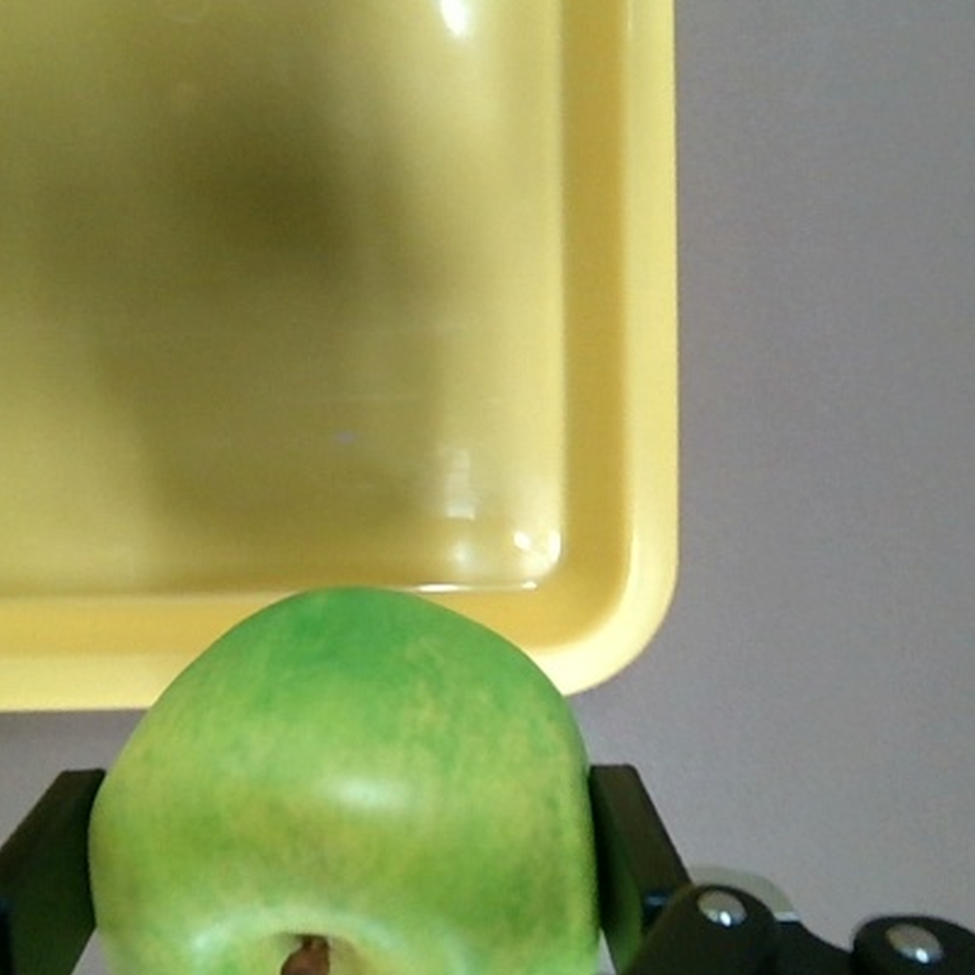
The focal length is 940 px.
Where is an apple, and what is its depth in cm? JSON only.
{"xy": [343, 837], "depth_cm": 11.9}
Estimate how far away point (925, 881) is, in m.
0.279
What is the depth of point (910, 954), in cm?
9.6
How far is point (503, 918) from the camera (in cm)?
12.2
